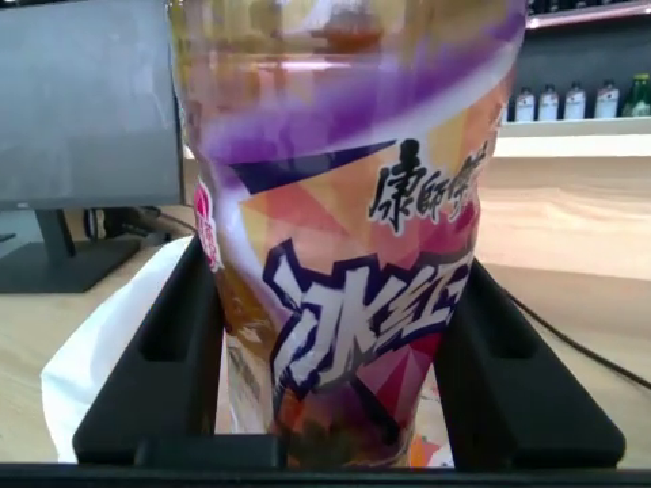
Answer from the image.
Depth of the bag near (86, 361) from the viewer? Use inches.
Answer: 10.1 inches
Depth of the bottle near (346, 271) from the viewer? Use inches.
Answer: 3.1 inches
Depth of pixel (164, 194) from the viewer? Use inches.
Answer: 23.7 inches
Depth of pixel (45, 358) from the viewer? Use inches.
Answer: 17.6 inches
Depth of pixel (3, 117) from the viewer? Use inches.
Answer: 24.0 inches
